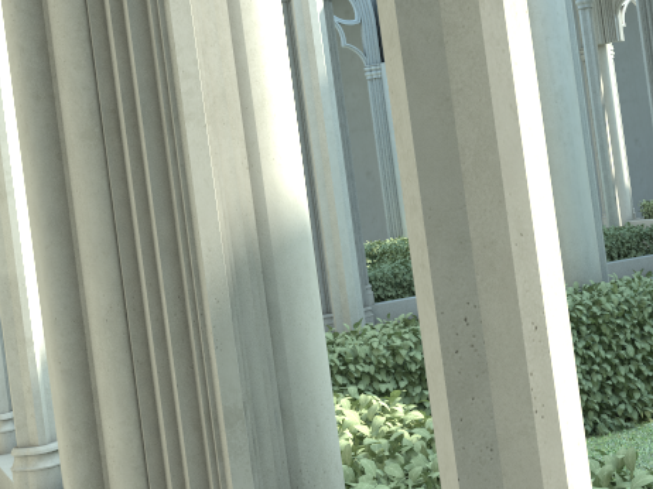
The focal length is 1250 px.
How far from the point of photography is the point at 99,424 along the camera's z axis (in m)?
3.04

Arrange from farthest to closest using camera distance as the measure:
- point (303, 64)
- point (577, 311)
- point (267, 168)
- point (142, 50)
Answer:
point (303, 64) > point (577, 311) > point (267, 168) > point (142, 50)

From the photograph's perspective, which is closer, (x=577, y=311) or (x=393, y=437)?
(x=393, y=437)

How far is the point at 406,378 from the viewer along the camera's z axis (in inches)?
283

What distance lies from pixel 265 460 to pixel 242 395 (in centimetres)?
18

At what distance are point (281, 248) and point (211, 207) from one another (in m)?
0.32

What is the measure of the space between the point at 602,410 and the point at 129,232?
535cm

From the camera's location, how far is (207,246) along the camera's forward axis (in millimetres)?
2838

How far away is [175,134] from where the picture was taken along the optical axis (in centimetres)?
284

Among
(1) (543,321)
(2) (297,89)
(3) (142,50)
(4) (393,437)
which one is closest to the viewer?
(1) (543,321)

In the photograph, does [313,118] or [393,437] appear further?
[313,118]

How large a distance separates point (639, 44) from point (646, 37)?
51.0ft

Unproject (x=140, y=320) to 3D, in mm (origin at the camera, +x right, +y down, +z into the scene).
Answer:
(-420, 171, 2959)

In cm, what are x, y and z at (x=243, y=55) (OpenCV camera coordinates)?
(-20, -46, 308)

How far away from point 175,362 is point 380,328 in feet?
16.1

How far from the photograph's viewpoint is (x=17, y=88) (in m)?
3.02

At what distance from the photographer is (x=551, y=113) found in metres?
8.49

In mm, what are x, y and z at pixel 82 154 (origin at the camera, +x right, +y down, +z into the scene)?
(-554, -208, 2953)

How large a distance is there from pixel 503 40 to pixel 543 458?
51cm

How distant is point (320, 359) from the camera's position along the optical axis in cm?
318

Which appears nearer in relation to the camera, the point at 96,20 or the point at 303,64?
the point at 96,20

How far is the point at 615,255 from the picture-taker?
1474cm

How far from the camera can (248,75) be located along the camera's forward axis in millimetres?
3086
